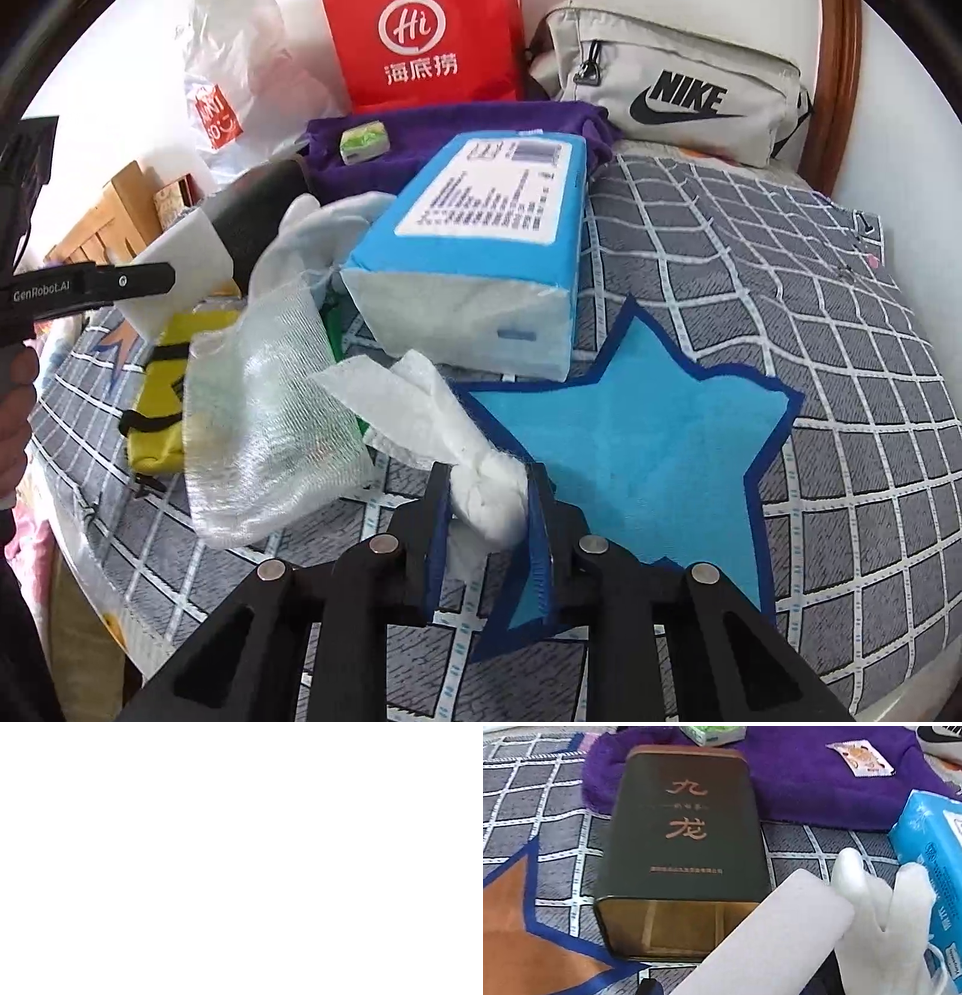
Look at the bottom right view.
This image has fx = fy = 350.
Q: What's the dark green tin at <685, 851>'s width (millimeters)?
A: 76 mm, roughly.
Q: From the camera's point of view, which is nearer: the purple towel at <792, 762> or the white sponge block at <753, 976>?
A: Looks like the white sponge block.
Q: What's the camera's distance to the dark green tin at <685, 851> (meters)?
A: Roughly 0.154 m from the viewpoint.
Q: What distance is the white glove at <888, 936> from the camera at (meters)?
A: 0.169 m.
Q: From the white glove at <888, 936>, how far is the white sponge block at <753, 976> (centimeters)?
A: Roughly 9.5 cm in a straight line.
